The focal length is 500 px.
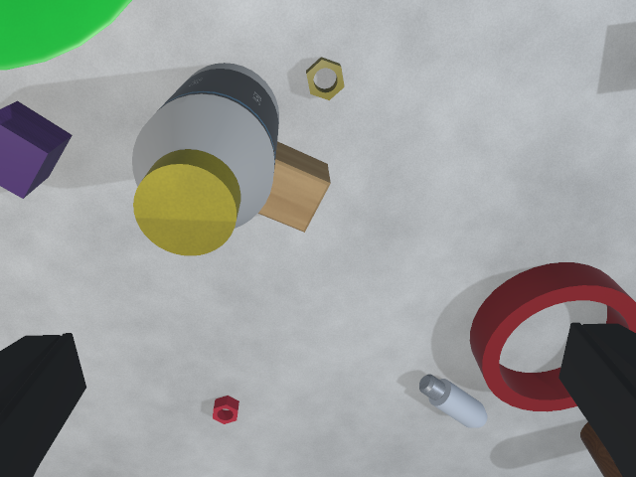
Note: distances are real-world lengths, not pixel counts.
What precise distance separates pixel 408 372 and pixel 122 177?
21.1cm

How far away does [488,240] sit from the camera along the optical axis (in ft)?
0.92

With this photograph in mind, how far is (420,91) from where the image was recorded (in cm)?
23.9

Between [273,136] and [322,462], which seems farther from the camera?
[322,462]

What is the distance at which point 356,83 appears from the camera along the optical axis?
236 millimetres

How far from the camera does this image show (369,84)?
23.7 centimetres

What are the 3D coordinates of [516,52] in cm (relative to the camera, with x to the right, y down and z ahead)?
(9.3, -8.7, 23.2)

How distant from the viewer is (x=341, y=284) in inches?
11.46

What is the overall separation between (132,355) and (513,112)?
0.26 m

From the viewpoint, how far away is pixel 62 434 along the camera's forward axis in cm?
34.1

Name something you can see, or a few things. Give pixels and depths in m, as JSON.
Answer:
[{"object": "block", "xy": [296, 188], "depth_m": 0.230}, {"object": "bottle", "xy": [206, 160], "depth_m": 0.146}, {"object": "plug", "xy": [453, 401], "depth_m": 0.316}, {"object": "nut", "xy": [334, 87], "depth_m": 0.230}]

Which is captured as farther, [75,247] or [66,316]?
[66,316]

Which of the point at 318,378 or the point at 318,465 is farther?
the point at 318,465

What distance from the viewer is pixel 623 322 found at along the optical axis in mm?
289

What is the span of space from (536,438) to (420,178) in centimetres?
23.0

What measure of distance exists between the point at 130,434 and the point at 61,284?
126 mm

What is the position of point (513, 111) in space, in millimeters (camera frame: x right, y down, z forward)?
(96, -63, 246)

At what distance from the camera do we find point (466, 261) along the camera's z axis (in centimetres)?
28.7
